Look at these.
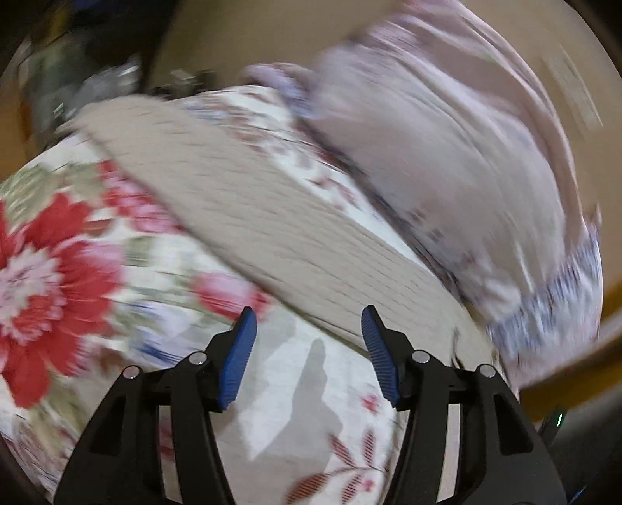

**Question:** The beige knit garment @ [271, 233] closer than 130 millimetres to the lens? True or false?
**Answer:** False

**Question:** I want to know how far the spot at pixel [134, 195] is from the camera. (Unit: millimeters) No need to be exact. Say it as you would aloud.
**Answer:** One hundred eleven millimetres

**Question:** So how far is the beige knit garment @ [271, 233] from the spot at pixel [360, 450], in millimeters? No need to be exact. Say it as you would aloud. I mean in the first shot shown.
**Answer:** One hundred seventy-two millimetres

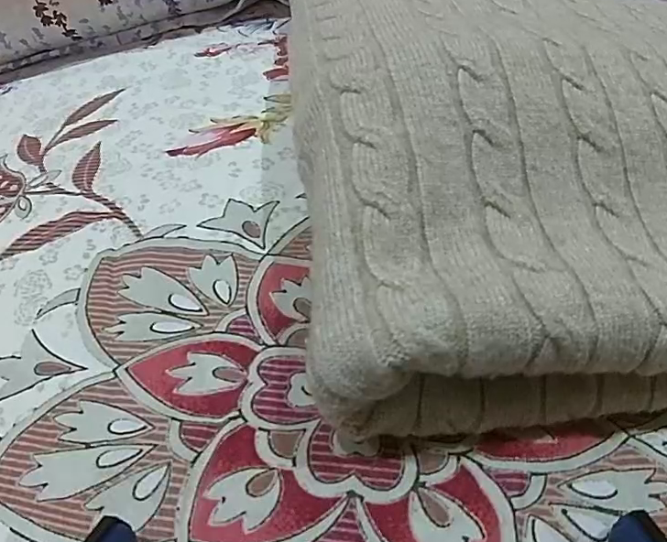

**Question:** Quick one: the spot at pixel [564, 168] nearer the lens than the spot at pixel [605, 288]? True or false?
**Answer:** False

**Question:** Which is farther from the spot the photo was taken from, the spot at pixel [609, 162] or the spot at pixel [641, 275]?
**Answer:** The spot at pixel [609, 162]

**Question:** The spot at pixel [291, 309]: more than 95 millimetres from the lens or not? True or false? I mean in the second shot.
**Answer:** True

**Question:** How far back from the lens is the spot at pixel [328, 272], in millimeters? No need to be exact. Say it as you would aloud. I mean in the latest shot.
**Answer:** One hundred seven millimetres

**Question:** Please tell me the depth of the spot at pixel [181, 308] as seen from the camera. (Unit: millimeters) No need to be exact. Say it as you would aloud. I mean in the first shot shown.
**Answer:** One hundred six millimetres

